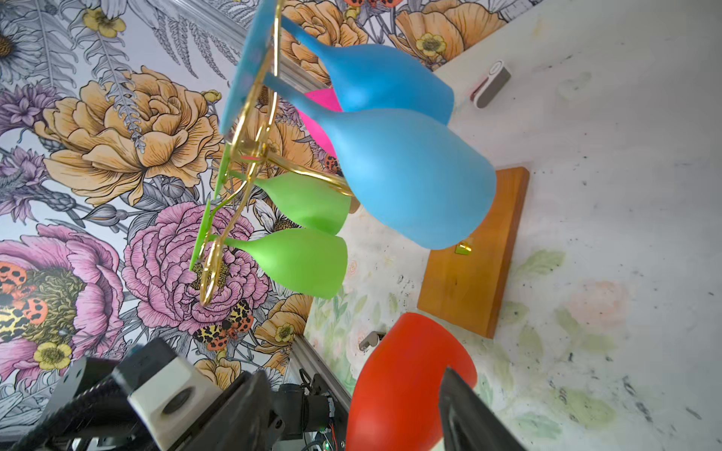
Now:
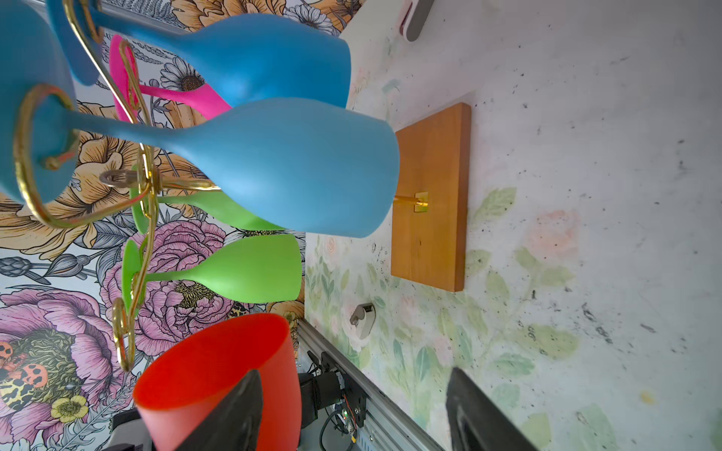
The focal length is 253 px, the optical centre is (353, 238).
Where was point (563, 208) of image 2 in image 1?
[612, 280]
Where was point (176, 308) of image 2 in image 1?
[187, 286]
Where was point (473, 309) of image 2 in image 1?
[501, 359]
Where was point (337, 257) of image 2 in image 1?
[356, 281]
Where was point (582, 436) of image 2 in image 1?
out of view
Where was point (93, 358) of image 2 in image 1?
[94, 311]
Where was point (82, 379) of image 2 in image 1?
[76, 329]
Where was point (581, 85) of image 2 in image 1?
[642, 177]
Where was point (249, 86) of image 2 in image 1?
[371, 98]
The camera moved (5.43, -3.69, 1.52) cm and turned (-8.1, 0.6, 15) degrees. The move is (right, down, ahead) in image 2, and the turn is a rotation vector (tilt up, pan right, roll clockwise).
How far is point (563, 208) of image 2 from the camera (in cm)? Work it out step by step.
Match in image 1: (612, 280)
Lens distortion: small
Corrected for the turn = (612, 280) rotated by (8.1, -0.6, -15) degrees = (605, 177)
Parallax in x = 605 - 563 = 42 px
Pixels from centre = 605 - 353 = 252 px
Depth = (focal length × move right - pixels from centre × move ahead) / parallax = (253 × 5.43 - 252 × 1.52) / 42 = (1373.79 - 383.04) / 42 = 990.75 / 42 = 23.6 cm
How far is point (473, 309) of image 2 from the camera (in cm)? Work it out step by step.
Match in image 1: (501, 359)
Lens distortion: small, but non-square pixels can throw off triangulation
Depth ≈ 30.6 cm
